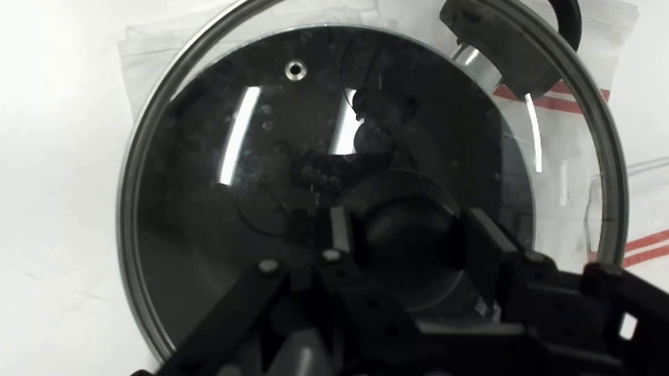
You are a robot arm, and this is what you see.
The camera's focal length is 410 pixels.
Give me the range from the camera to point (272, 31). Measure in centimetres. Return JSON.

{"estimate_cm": 20.6}

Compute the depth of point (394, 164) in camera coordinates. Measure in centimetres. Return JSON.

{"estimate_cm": 21.3}

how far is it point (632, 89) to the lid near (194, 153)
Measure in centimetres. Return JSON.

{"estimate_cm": 38.7}

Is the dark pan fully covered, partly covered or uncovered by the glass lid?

The glass lid is over the pan, covering most or all of it.

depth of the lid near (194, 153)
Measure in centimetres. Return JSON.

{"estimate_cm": 20.7}

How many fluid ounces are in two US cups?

Two US cups equal 16 US fluid ounces.

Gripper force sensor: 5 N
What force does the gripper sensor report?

5 N

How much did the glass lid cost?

Can't tell from the photo.

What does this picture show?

A robot's dark gripper reaches over a round glass lid with a metal rim, which rests over a dark pan on a white surface with clear plastic bags nearby.

